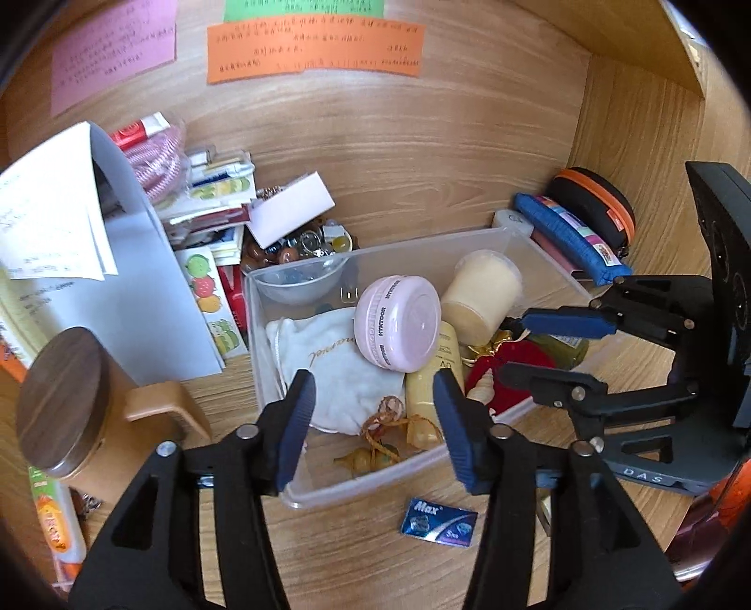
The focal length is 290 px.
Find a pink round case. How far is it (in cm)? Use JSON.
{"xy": [399, 324], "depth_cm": 15.9}
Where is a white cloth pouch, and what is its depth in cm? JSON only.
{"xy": [338, 362], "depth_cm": 18.2}
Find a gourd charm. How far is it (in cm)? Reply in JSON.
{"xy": [374, 455], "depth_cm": 16.3}
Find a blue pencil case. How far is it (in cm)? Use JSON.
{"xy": [573, 240], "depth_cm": 31.1}
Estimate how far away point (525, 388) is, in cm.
12.9
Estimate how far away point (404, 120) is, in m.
0.264
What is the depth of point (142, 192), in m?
0.103
